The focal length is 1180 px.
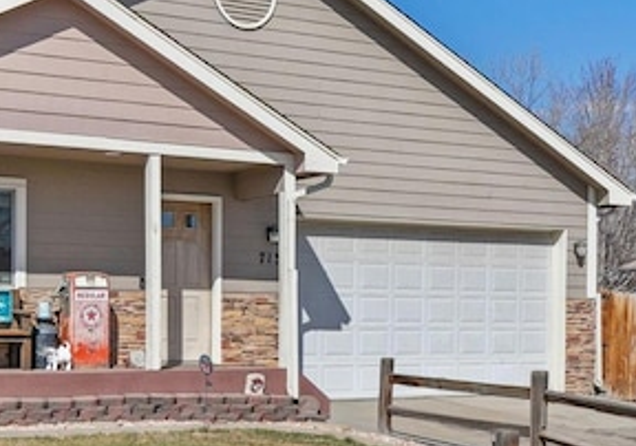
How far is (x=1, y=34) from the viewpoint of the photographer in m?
12.8

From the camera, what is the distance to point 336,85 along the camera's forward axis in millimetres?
16990

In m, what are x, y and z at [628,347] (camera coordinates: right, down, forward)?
(4.72, 1.92, 18.56)

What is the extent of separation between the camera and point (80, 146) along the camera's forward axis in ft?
43.6

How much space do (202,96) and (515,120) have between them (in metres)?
5.78

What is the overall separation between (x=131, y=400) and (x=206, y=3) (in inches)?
238

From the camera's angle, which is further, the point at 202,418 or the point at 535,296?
the point at 535,296

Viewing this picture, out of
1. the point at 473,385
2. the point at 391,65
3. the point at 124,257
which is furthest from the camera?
the point at 391,65

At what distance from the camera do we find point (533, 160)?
18321mm

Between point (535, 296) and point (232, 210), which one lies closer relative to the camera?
point (232, 210)

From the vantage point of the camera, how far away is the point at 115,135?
13.5 m

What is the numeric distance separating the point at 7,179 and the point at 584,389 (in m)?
9.60

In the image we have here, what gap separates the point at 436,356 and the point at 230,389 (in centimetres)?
450

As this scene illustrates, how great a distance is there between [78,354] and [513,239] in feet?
25.0

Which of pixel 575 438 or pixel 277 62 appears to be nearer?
pixel 575 438

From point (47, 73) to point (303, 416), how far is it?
4.94 metres

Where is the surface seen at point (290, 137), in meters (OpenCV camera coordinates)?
(-0.34, -1.02, 14.46)

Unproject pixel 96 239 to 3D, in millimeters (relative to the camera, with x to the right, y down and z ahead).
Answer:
(-2752, 197, 14528)

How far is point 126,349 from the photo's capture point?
1446 cm

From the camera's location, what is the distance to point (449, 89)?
58.3 ft

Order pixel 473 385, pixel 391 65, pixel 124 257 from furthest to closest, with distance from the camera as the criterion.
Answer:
pixel 391 65 → pixel 124 257 → pixel 473 385

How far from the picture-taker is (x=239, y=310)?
610 inches

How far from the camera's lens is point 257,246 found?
15858 millimetres
